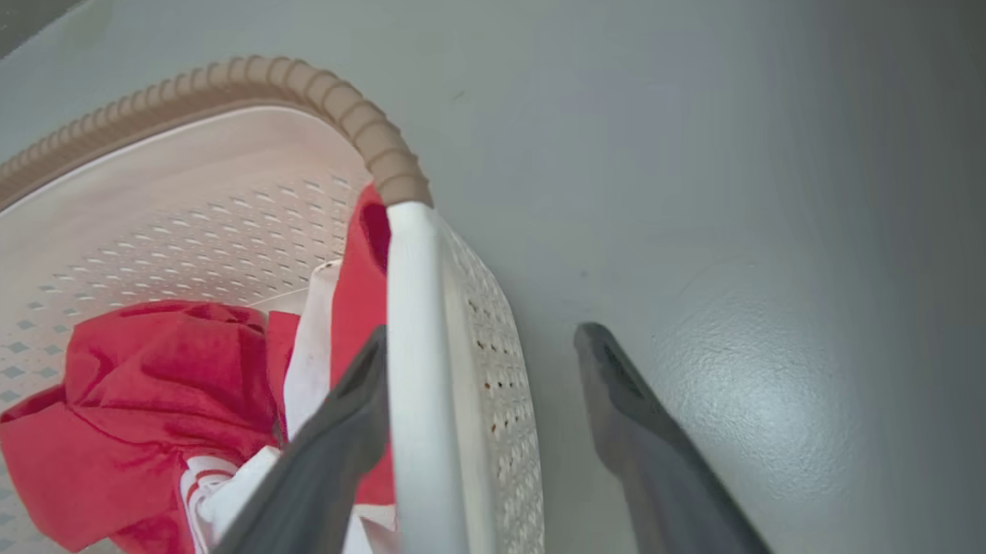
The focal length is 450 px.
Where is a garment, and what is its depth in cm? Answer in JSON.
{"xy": [162, 407], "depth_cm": 19.3}
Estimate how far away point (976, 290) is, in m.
0.166
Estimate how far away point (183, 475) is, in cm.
19.0
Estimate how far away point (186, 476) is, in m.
0.189
